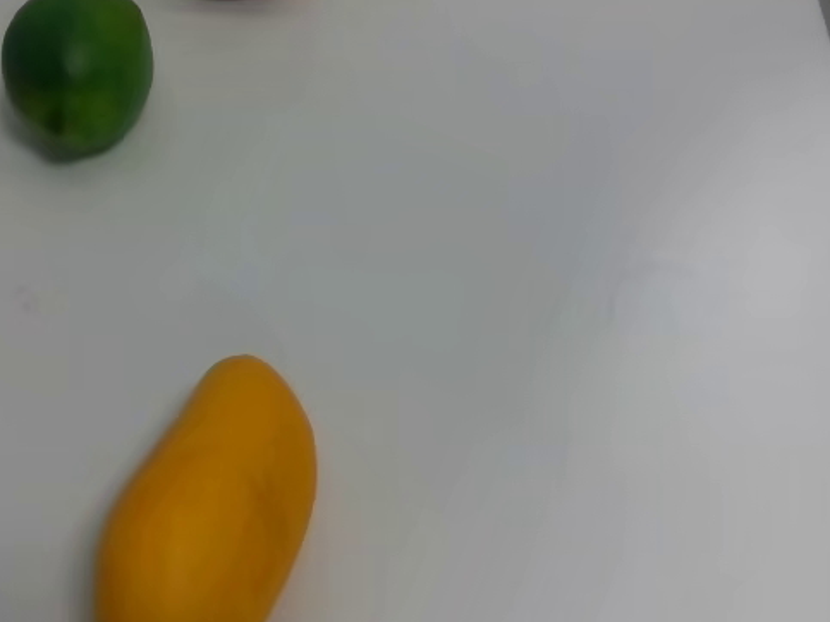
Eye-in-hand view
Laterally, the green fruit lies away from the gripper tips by one hundred thirty-two millimetres to the left.
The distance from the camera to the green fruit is four hundred forty-nine millimetres.
